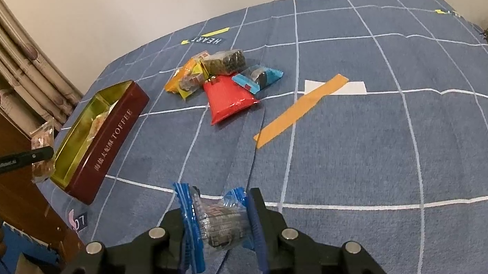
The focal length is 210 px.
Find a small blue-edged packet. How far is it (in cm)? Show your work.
Position in the image: (254, 78)
Opposite edges: (251, 66), (264, 87)
Size in pixels = sqrt((264 - 251)**2 + (87 - 66)**2) = 25 px
True size ~ 3.1 cm
Distance from the camera = focal length * true size / size in pixels = 210 * 3.1 / 25 = 26.0 cm
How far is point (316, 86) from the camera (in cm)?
22.7
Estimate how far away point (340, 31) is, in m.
0.271
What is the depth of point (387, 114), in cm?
16.4
